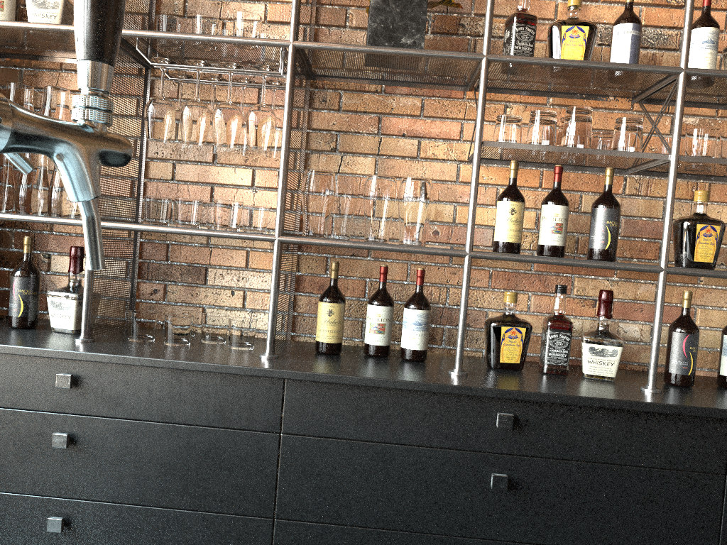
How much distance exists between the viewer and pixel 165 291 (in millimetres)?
2257

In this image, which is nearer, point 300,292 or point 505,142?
point 505,142

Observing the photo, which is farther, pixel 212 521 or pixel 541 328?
pixel 541 328

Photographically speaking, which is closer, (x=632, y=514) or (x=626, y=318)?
(x=632, y=514)

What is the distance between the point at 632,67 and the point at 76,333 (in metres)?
1.86

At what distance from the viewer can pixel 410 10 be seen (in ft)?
6.11

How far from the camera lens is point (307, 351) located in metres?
2.03

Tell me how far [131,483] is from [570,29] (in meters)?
1.86

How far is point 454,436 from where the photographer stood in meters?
1.74

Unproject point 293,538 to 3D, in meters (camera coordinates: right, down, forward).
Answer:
(-0.20, 0.75, 1.77)

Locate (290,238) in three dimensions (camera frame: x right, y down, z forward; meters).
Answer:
(-0.21, -0.10, 1.86)

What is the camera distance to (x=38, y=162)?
201 cm

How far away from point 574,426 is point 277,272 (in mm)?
945

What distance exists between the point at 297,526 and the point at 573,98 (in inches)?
64.6

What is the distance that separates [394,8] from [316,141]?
21.1 inches

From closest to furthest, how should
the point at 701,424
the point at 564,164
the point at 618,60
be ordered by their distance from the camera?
the point at 701,424
the point at 618,60
the point at 564,164

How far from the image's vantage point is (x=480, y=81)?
1.82 metres

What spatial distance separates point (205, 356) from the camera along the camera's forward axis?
1.81 metres

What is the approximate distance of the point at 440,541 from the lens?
69.0 inches

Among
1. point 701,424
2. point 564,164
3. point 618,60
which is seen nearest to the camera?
point 701,424

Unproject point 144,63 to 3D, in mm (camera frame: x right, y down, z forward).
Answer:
(-754, -719, 2166)

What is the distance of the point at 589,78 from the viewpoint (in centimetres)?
197

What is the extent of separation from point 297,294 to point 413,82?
33.3 inches
